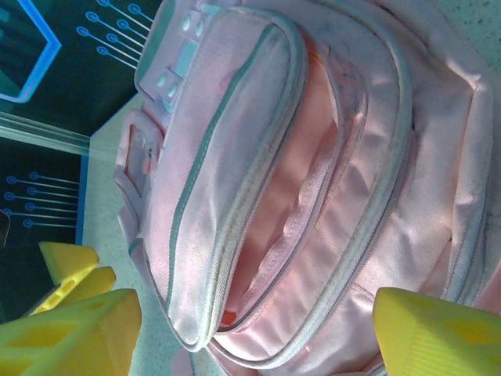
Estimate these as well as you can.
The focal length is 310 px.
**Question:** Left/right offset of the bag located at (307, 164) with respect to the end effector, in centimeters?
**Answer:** 2.9 centimetres right

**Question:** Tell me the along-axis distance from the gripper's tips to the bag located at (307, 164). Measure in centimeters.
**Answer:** 9.3 centimetres

